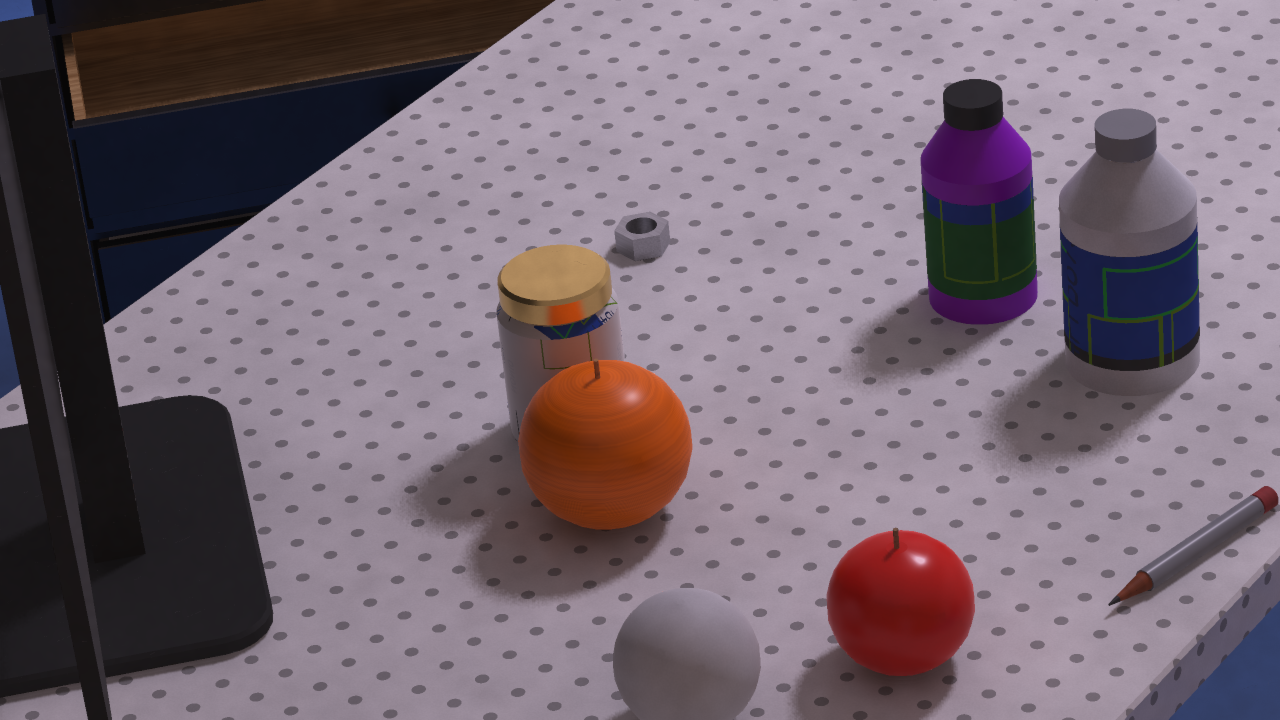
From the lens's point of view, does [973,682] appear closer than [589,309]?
Yes

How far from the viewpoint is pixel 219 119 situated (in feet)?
10.86

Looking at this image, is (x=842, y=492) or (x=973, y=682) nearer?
(x=973, y=682)

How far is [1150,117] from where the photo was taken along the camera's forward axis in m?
2.08

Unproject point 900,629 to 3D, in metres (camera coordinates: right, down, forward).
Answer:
(0.117, 0.121, 1.913)

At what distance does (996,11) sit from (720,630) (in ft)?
2.24

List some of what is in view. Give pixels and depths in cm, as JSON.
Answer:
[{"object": "ball", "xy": [686, 657], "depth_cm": 188.6}, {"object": "marker", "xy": [1199, 543], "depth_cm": 200.0}]

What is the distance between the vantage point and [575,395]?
203.3 centimetres

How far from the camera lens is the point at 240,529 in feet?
6.82

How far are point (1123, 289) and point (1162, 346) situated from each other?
0.134 ft

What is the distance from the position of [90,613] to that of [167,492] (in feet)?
1.01

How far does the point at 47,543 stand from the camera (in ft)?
6.84

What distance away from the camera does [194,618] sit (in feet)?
6.63

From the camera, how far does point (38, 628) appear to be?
202.5 cm

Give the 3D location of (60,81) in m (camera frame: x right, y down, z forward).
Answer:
(-0.470, -0.226, 3.453)

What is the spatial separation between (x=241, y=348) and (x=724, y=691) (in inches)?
17.77

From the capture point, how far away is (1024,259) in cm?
218.2

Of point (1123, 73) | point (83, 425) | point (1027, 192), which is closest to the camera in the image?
point (83, 425)
